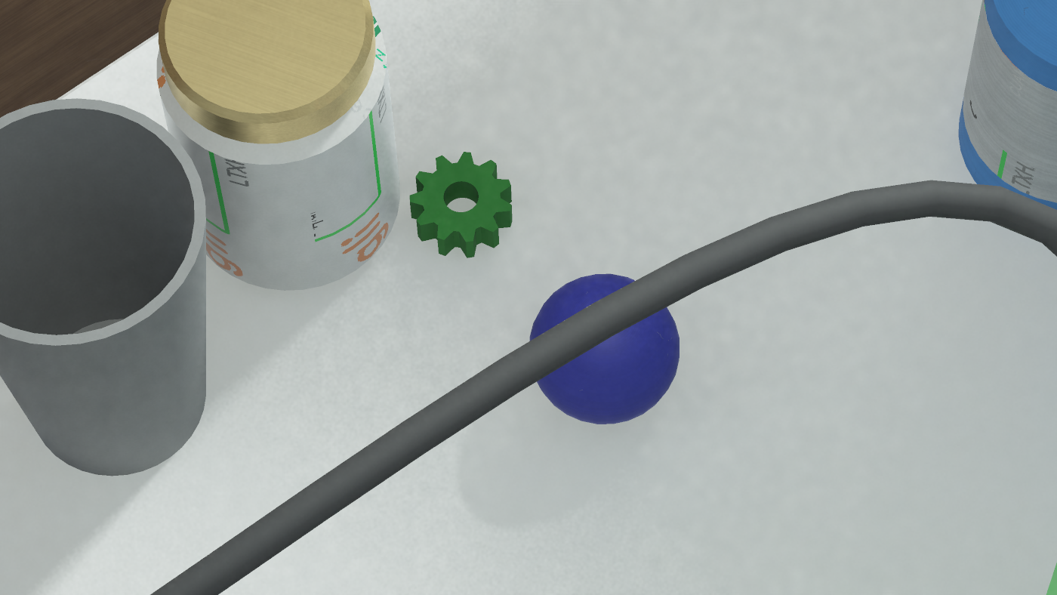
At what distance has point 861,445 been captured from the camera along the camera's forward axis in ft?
3.180

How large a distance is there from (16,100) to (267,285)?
59.6cm

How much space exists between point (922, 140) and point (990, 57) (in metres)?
0.067

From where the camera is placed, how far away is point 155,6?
1.573 m

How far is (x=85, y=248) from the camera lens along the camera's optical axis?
954mm

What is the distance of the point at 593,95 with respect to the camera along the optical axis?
102.2cm

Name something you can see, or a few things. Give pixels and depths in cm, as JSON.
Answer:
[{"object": "cup", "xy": [94, 267], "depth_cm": 96.3}, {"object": "gear", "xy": [465, 223], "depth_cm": 99.2}]

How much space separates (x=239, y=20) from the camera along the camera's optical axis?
0.917m

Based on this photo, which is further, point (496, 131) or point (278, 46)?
point (496, 131)

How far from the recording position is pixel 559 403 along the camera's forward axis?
0.953m

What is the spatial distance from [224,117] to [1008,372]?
24.2cm

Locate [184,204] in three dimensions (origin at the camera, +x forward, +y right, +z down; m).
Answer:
(0.905, -0.092, -0.025)

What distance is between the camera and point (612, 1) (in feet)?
3.403

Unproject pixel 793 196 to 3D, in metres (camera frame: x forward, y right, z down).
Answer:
(1.006, 0.079, -0.030)

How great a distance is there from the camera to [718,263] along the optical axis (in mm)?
733

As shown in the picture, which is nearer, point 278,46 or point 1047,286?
point 278,46

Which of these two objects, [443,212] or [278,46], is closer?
[278,46]

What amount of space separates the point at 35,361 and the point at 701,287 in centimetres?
22.2
